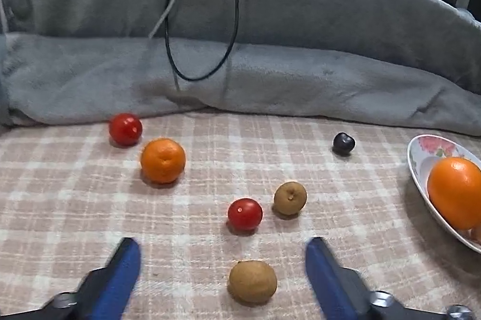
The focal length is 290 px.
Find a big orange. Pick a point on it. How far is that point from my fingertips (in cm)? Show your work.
Where the fingertips would meet: at (223, 241), depth ≈ 13.1 cm
Big orange: at (164, 160), depth ≈ 22.4 cm
Ahead = object depth - fingertip depth = 22.4 - 13.1 = 9.3 cm
Right of the fingertips ≈ -4.6 cm
Down from the fingertips ≈ -3.9 cm
Distance = √(ahead² + right² + down²) = √(9.3² + (-4.6)² + (-3.9)²) = 11.1 cm
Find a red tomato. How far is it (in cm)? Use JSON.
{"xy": [124, 127], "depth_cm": 25.2}
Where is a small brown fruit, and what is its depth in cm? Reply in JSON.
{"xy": [251, 279], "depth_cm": 16.1}
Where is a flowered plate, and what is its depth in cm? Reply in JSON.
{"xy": [425, 149], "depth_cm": 28.5}
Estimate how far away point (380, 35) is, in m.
0.329
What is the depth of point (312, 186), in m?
0.257
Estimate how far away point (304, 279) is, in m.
0.187
